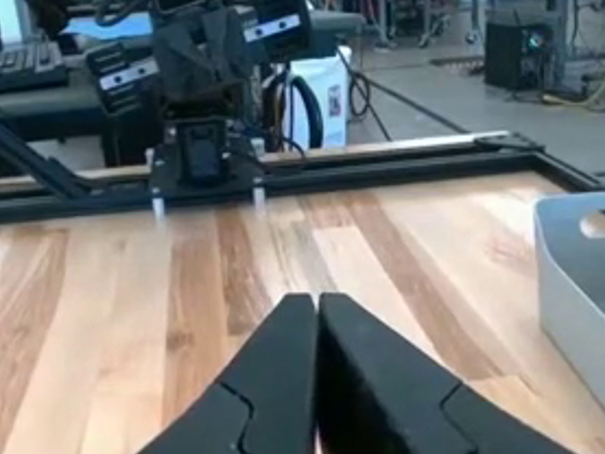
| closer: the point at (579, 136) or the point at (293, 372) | The point at (293, 372) |
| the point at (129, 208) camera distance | 29.4in |
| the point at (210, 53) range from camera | 22.1in |
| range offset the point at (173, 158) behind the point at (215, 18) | 10.0in |
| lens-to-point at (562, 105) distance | 184.8in |
